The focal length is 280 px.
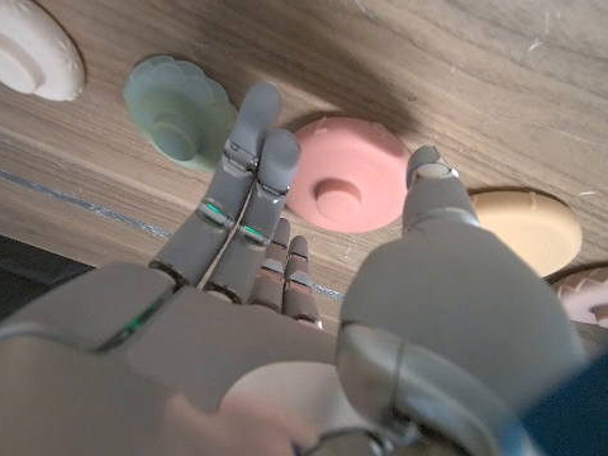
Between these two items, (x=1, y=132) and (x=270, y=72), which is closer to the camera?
(x=270, y=72)

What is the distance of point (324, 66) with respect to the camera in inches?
5.18

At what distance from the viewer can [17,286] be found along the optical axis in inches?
17.22

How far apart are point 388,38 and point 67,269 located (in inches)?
22.90

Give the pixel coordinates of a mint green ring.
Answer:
(175,112)

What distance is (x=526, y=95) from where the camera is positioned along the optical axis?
0.125 m

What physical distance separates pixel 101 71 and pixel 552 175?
0.249 metres

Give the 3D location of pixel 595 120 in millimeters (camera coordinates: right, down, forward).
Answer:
(124, -42, 129)

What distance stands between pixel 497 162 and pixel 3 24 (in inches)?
9.76

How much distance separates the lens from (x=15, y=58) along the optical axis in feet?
0.431

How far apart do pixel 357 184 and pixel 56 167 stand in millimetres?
271

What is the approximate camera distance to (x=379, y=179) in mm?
154

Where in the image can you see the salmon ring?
(348, 175)

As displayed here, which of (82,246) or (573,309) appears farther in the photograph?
(82,246)

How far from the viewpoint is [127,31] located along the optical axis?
0.136m

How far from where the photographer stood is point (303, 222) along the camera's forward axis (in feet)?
0.768

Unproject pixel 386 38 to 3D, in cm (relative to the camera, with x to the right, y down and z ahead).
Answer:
(3.3, -7.0, 11.8)

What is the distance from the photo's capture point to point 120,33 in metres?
0.138

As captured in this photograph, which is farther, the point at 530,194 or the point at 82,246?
the point at 82,246

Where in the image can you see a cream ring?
[18,50]
